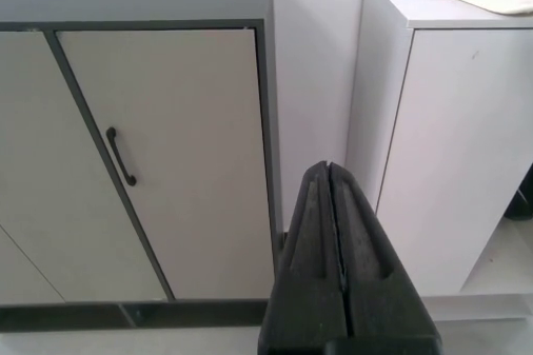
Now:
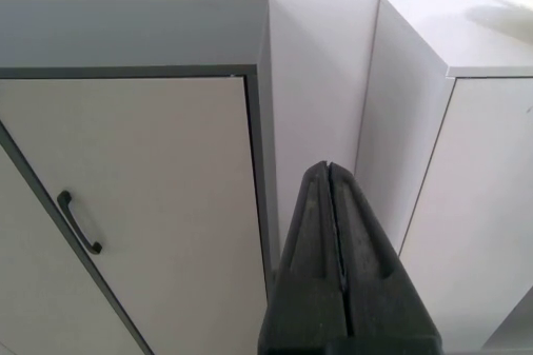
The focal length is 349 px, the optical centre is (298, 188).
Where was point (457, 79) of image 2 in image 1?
[415, 30]
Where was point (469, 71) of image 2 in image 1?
[425, 23]
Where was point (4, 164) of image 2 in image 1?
[67, 104]
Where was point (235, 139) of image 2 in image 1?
[248, 80]
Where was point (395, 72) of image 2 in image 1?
[376, 36]
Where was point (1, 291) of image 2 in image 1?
[50, 225]
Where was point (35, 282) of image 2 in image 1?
[78, 216]
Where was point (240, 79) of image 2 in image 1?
[251, 31]
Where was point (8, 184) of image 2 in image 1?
[68, 122]
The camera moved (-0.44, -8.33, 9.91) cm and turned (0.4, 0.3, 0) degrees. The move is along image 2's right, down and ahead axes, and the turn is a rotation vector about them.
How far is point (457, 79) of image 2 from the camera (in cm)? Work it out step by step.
Match in image 1: (415, 30)
Lens distortion: small
With the camera's turn undone = (415, 30) rotated by (-0.4, -0.3, 0) degrees = (413, 33)
Disparity in y = 33 - 79 = -46 px
Pixels from centre = 33 - 188 = -155 px
Depth = (focal length × move down - pixels from centre × move ahead) / disparity = (349 × (-8.33) - (-155) × 9.91) / (-46) = (-2907.17 - (-1536.05)) / (-46) = -1371.12 / (-46) = 29.8 cm
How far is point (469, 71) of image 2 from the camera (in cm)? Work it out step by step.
Match in image 1: (425, 23)
Lens distortion: small
With the camera's turn undone = (425, 23) rotated by (-0.4, -0.3, 0) degrees = (423, 26)
Disparity in x = 423 - 469 = -46 px
Pixels from centre = 423 - 298 = 125 px
Depth = (focal length × move right - pixels from centre × move ahead) / disparity = (349 × (-0.44) - 125 × 9.91) / (-46) = (-153.56 - 1238.75) / (-46) = -1392.31 / (-46) = 30.3 cm
